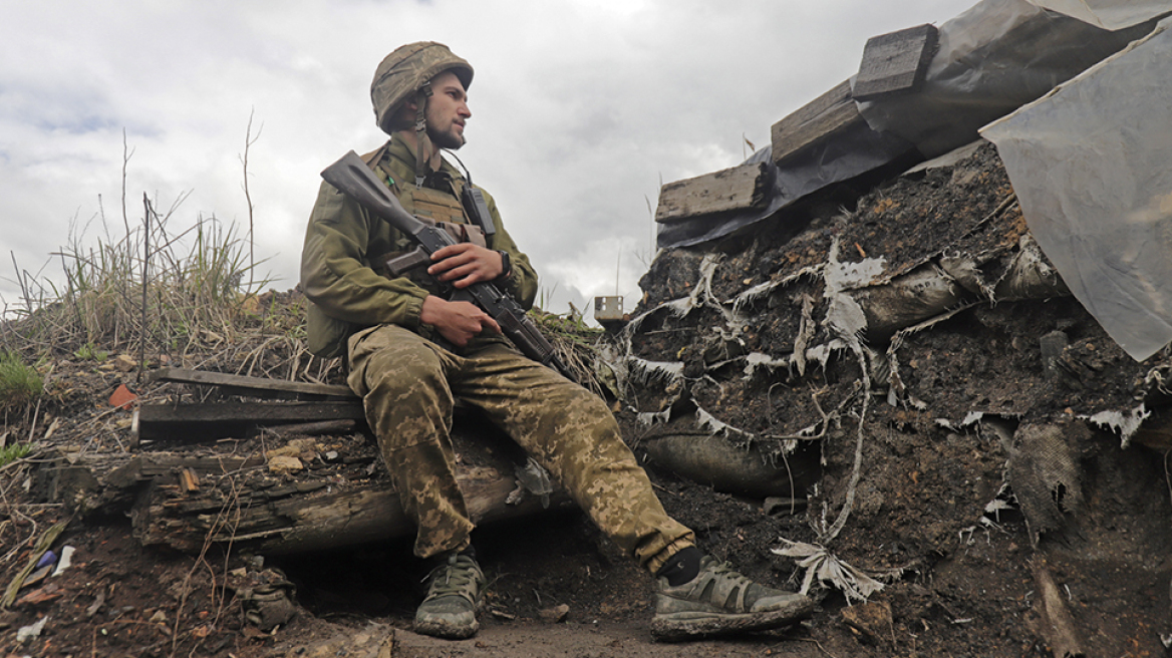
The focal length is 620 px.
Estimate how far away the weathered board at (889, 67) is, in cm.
230.7
